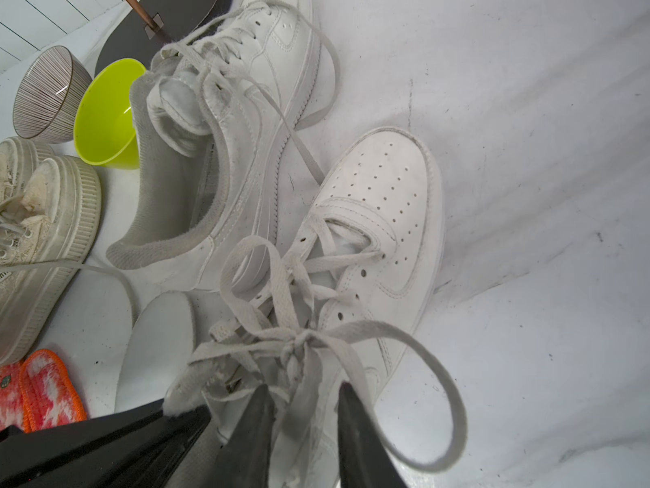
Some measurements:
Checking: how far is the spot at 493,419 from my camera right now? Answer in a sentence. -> It's about 18.2 centimeters away.
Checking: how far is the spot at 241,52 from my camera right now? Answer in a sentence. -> It's about 18.5 centimeters away.
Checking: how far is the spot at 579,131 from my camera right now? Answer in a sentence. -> It's about 20.1 centimeters away.
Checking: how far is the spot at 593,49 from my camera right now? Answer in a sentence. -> It's about 20.8 centimeters away.
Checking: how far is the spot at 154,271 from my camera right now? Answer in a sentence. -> It's about 15.7 centimeters away.
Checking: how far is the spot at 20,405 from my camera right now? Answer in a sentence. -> It's about 29.1 centimeters away.
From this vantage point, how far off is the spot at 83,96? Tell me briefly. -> 30.4 centimeters from the camera.
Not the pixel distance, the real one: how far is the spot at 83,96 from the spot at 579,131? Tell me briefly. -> Best guess: 48.3 centimeters.
